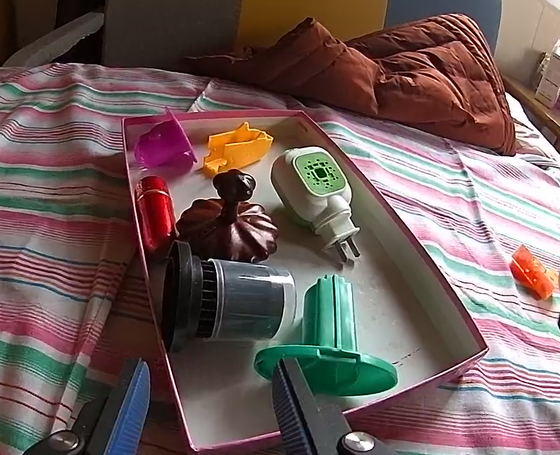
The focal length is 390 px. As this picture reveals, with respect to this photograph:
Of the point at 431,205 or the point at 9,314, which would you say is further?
the point at 431,205

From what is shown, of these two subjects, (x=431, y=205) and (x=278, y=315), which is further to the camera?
(x=431, y=205)

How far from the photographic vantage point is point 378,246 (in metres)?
0.30

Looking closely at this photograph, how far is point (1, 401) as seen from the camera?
0.15m

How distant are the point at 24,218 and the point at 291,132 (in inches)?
10.57

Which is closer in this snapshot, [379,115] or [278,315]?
[278,315]

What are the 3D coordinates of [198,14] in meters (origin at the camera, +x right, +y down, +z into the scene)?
(-0.191, -0.573, 0.905)

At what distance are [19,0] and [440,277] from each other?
158.4cm

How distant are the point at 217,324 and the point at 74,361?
0.08m

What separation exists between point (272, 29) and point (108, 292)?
0.92 meters

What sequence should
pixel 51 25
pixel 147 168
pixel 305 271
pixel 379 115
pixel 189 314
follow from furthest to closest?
pixel 51 25 > pixel 379 115 > pixel 147 168 > pixel 305 271 > pixel 189 314

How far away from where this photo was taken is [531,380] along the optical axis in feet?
0.79

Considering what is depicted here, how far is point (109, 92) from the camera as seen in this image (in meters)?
0.44

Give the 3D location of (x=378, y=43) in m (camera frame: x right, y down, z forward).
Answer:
(0.210, -0.368, 0.701)

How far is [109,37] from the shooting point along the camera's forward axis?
0.93 metres

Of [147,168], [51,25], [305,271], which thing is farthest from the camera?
[51,25]

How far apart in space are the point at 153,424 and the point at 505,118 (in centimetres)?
68.0

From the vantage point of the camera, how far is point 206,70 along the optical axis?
1.703 ft

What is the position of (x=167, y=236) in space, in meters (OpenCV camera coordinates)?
(-0.070, 0.005, 0.234)

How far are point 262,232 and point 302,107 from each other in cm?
29.9

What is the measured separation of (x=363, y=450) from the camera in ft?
0.24

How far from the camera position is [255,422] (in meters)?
0.18

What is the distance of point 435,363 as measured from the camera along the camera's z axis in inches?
8.99
